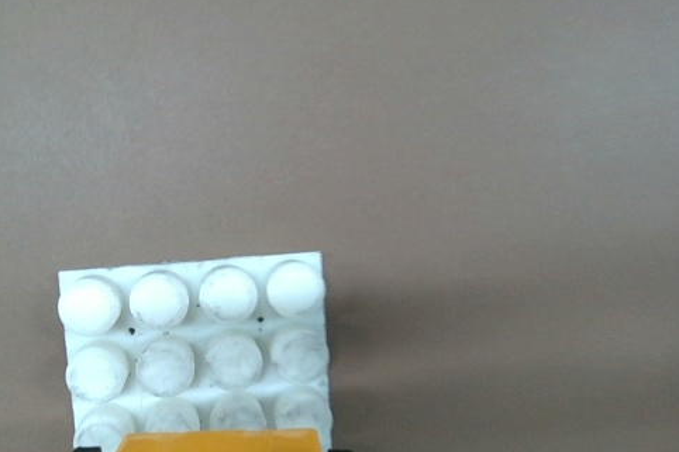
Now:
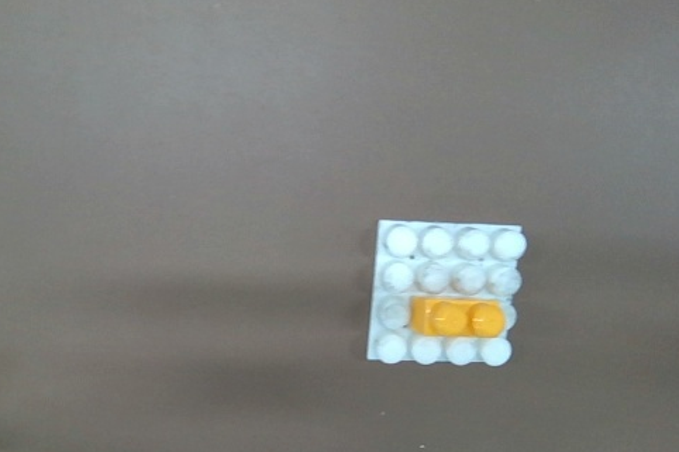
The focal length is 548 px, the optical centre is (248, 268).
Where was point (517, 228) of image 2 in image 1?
[313, 257]
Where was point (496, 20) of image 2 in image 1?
out of view
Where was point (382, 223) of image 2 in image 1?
[63, 276]
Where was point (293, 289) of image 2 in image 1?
out of view
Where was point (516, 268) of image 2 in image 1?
[326, 326]
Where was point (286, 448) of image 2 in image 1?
out of view
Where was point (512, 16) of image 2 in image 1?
out of view
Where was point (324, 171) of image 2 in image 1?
out of view
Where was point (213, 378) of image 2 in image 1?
out of view
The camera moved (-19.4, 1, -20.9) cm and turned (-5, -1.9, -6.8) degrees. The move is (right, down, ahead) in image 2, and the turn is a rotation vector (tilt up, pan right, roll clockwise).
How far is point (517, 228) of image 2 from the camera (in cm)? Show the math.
Match in image 1: (313, 257)
Lens distortion: small
Corrected for the turn = (313, 257) rotated by (5, 1.9, 6.8) degrees = (336, 218)
Disparity in x = 336 - 517 = -181 px
Pixels from centre = 336 - 248 = 88 px
Depth = (focal length × move right - pixels from centre × move ahead) / disparity = (548 × (-19.4) - 88 × (-20.9)) / (-181) = (-10631.2 - (-1839.2)) / (-181) = -8792 / (-181) = 48.6 cm
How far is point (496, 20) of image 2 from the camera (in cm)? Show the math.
Match in image 1: out of view, so can't triangulate
Depth by eye ≈ 44.7 cm
